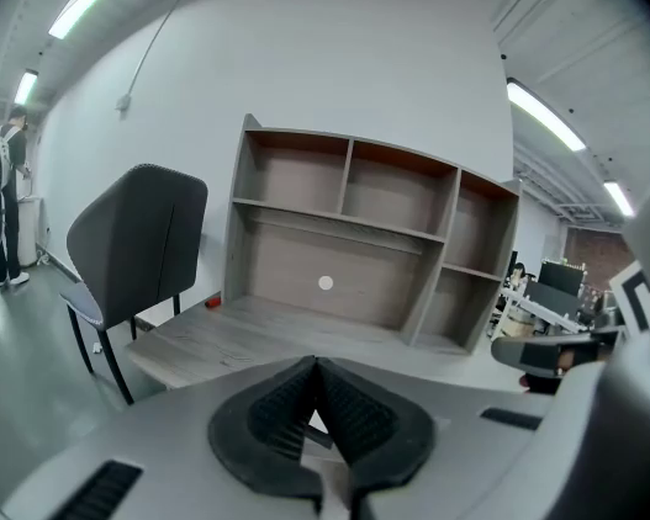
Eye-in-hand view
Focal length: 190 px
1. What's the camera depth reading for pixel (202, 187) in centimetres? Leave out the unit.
49.1
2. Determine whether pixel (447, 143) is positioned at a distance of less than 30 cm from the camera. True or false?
False.
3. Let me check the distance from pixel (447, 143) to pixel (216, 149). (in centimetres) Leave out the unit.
85.2
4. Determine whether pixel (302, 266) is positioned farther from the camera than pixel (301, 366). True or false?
True.
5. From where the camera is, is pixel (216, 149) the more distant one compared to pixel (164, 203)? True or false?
True.
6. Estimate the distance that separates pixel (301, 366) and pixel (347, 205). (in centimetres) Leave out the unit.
56.8
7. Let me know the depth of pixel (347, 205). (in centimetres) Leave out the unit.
60.2
